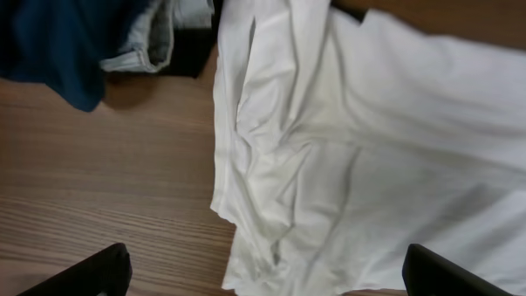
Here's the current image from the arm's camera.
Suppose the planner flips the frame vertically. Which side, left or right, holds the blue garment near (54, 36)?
left

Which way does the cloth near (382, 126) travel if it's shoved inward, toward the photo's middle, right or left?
left

